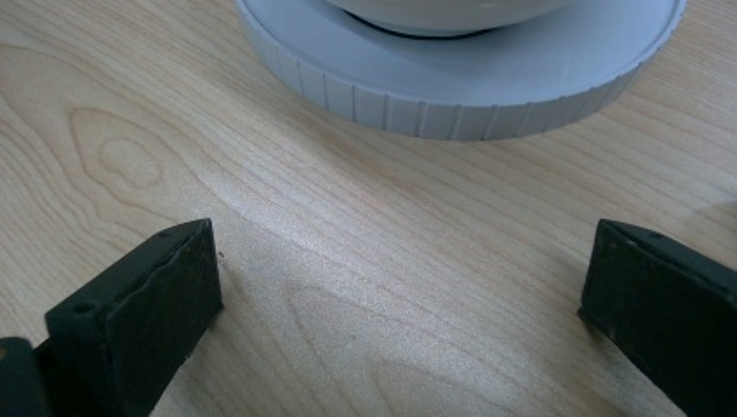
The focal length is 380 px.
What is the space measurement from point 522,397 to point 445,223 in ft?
0.151

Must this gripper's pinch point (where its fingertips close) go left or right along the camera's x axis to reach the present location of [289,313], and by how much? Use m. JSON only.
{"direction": "left", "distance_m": 0.029}

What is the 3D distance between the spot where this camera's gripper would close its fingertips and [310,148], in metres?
0.037

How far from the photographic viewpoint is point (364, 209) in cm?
10.8

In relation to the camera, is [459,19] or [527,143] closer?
[459,19]

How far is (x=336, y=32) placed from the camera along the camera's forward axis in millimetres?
122

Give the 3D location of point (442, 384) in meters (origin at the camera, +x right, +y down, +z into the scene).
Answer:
(0.017, 0.041, 0.087)

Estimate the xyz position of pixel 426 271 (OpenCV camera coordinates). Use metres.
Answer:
(0.015, 0.017, 0.099)

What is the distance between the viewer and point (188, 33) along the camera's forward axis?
0.141 metres

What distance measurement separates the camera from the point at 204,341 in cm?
9.2

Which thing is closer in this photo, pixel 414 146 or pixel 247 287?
pixel 247 287

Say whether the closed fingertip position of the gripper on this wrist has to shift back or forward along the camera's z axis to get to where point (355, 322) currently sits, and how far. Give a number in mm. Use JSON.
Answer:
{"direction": "back", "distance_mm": 19}

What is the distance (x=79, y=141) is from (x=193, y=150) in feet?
0.123

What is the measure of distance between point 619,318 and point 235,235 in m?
0.093

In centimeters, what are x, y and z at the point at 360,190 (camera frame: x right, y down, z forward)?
(-0.2, -0.5, 11.1)

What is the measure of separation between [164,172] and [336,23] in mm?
72

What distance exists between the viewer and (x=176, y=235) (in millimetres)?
75

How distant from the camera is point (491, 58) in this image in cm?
11.7

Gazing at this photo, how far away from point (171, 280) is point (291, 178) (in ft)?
0.171

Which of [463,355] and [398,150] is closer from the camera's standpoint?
[463,355]

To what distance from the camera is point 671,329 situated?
0.064 meters

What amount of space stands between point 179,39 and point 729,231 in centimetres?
18.8

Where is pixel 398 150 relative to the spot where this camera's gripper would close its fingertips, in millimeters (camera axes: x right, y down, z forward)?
(1, -24, 5)

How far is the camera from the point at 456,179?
112mm

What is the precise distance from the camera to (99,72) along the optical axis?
0.435 feet
